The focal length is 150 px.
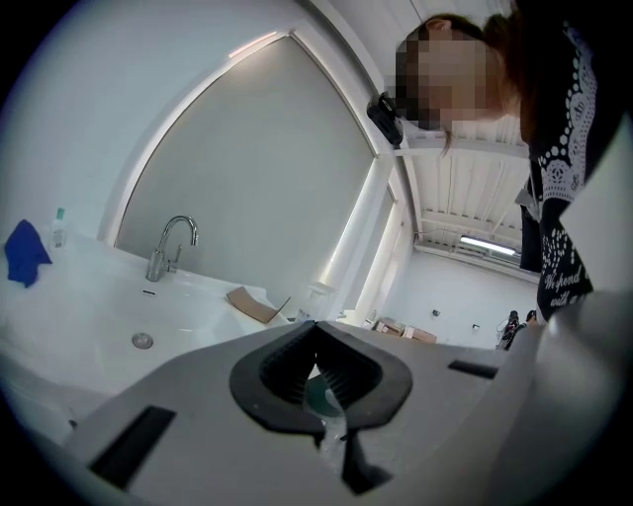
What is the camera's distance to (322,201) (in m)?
1.185

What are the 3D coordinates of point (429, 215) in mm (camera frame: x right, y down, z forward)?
(2335, -705, 2523)

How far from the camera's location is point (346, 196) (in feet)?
4.582

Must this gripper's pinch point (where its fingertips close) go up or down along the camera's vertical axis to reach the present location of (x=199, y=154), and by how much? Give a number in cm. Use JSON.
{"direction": "up", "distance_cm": 51.3}

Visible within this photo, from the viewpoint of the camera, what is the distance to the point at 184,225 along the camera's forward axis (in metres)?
0.573

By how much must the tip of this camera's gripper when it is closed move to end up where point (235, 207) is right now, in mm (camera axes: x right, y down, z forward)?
(-427, -290, 624)

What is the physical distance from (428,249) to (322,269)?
3340 millimetres

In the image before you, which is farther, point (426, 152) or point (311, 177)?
point (426, 152)

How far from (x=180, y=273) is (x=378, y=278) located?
231.9cm

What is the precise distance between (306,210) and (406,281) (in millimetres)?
3482

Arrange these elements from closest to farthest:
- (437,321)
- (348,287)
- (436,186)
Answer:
(348,287), (436,186), (437,321)

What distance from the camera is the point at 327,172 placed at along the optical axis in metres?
1.141

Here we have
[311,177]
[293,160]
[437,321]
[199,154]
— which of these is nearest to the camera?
[199,154]

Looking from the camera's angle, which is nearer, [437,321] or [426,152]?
[426,152]

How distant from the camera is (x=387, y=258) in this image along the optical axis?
7.350ft

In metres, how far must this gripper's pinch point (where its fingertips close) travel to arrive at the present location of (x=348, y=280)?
1.411

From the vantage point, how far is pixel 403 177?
1924 millimetres

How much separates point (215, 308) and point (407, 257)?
3823mm

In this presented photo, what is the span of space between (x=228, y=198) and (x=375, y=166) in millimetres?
1656

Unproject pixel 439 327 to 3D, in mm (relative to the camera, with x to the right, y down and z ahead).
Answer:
(2925, 1792, 2628)

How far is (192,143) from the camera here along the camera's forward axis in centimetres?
49.0

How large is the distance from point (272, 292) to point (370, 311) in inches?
91.92

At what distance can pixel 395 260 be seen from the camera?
2785 mm

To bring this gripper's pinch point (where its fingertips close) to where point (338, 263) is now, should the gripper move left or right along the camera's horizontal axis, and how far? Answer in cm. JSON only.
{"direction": "right", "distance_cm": 23.9}

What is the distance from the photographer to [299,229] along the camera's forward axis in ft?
3.571

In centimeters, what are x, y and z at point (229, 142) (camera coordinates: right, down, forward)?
(-43.3, -56.0, 61.0)

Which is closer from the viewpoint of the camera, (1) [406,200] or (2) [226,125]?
(2) [226,125]
